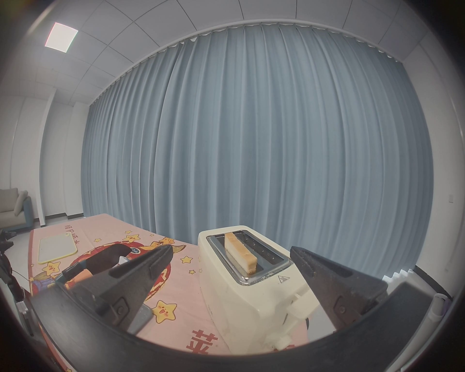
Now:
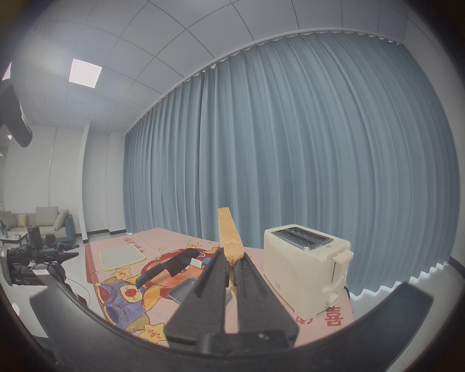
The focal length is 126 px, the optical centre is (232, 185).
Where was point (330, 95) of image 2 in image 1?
[312, 86]
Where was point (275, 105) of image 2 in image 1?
[250, 87]
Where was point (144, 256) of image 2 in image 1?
[76, 249]
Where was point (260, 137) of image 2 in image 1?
[226, 119]
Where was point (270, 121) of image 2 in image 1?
[240, 103]
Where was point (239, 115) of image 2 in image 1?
[208, 92]
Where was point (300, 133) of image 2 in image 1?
[271, 120]
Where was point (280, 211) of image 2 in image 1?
[239, 202]
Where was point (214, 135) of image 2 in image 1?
[177, 111]
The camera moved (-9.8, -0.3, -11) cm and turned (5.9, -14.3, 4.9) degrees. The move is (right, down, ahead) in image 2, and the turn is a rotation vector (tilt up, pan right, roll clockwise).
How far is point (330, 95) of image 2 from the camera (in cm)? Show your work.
In image 1: (312, 86)
Lens distortion: too large to triangulate
Estimated depth ≈ 75.2 cm
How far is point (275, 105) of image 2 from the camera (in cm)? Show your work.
In image 1: (250, 87)
Lens distortion: too large to triangulate
Estimated depth ≈ 100.6 cm
